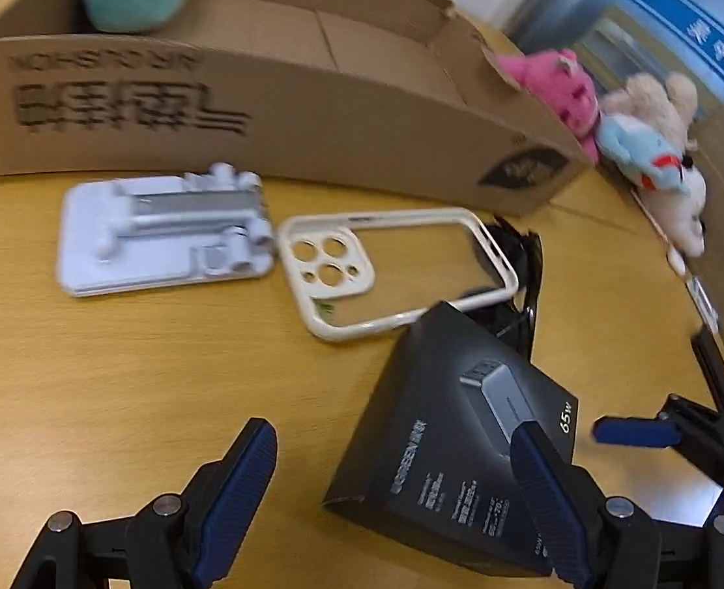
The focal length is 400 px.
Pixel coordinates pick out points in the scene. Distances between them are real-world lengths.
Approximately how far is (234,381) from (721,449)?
0.263 m

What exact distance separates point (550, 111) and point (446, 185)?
163 mm

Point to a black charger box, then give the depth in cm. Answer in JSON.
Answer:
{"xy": [455, 445], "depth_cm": 14.1}

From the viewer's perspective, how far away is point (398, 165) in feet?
0.797

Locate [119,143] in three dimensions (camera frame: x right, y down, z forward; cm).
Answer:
(-12.7, -7.9, 17.0)

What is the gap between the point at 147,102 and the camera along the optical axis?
0.155 metres

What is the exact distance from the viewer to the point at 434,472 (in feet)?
0.432

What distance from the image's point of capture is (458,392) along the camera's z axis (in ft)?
0.509

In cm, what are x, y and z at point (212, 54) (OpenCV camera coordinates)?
(-6.7, -10.5, 14.4)

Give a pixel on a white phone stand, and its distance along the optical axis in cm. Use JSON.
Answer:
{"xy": [162, 237], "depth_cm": 16.8}

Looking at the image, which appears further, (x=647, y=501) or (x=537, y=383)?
(x=647, y=501)

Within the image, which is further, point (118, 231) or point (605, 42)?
point (605, 42)

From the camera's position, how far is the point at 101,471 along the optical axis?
0.394 ft

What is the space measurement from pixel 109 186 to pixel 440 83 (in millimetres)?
393

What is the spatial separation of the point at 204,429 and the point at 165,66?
0.157 m

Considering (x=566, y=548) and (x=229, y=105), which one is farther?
(x=229, y=105)

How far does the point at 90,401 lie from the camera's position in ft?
0.432

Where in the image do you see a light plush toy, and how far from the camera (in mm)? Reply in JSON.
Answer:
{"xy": [657, 152], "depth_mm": 464}

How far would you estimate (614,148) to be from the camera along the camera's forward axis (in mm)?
508

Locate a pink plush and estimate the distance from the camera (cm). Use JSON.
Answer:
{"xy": [563, 90], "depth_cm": 47.3}

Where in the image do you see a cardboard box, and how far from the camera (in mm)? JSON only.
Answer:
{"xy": [260, 119], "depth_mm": 187}

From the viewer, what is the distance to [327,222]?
22.7cm

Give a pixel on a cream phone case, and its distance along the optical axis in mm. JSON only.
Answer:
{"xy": [390, 269], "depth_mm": 237}
